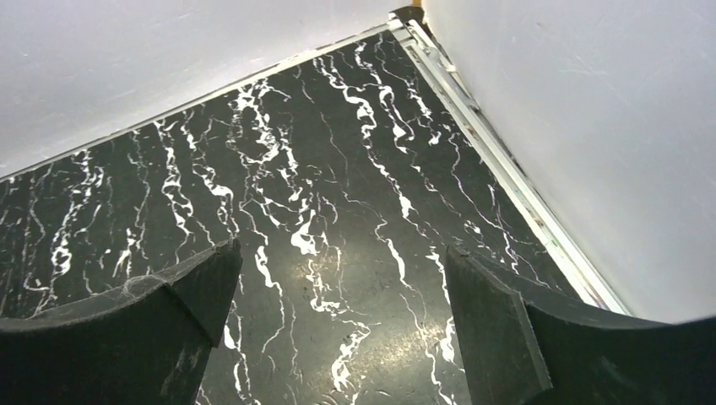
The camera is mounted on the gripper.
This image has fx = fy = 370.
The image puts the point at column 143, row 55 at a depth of 0.507 m.
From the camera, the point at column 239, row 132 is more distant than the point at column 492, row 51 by 0.100 m.
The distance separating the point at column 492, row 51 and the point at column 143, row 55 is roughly 0.464 m.
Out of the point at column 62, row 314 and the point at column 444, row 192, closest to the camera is the point at column 62, row 314.
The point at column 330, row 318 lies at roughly 0.381 m from the camera.
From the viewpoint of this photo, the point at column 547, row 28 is 0.324 m away.
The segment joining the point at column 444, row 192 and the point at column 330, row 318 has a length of 0.192 m.
